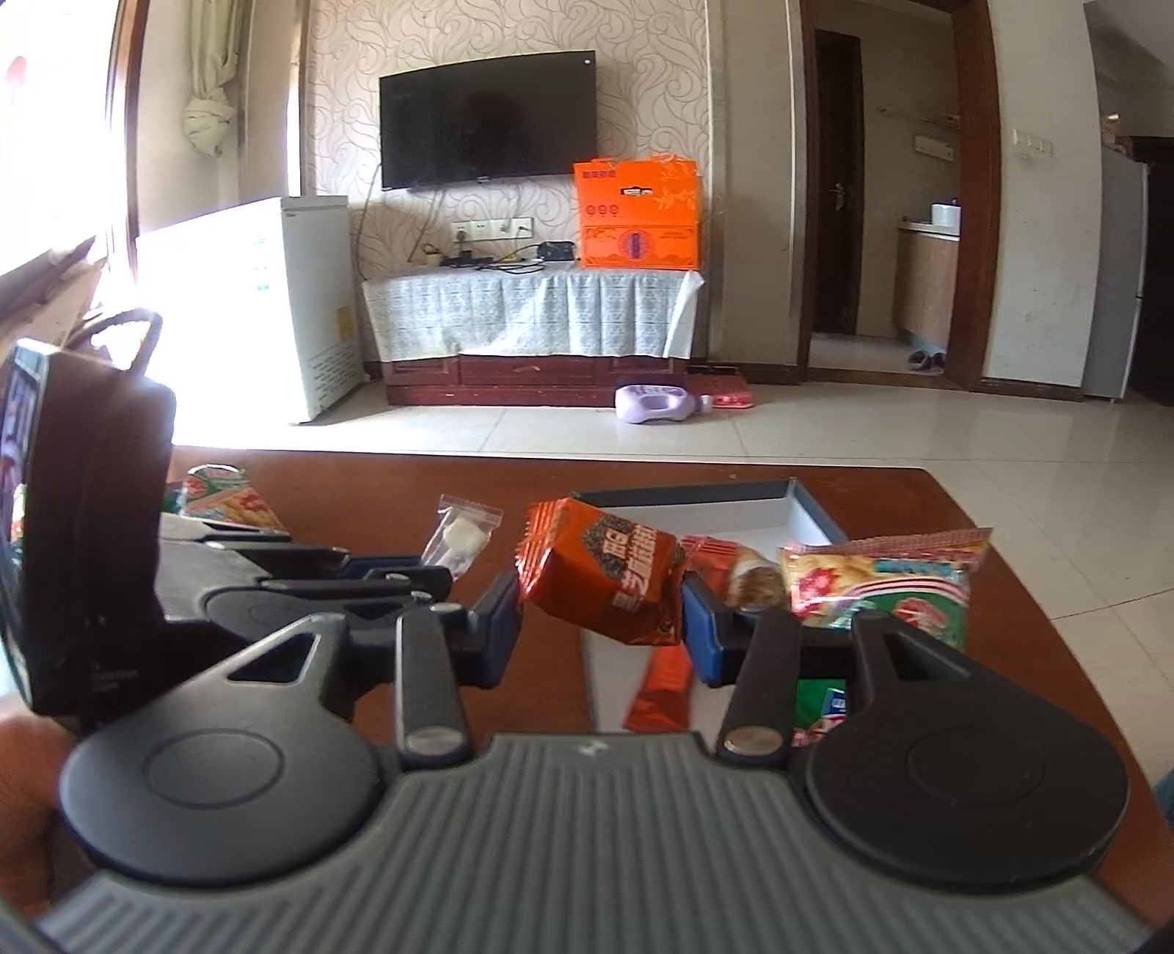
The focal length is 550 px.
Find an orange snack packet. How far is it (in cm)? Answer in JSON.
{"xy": [601, 571], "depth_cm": 12.6}
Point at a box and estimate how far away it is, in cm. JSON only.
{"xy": [637, 207], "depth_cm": 168.0}
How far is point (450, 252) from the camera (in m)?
2.217
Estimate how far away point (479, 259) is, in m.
2.159
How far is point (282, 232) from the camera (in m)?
1.571
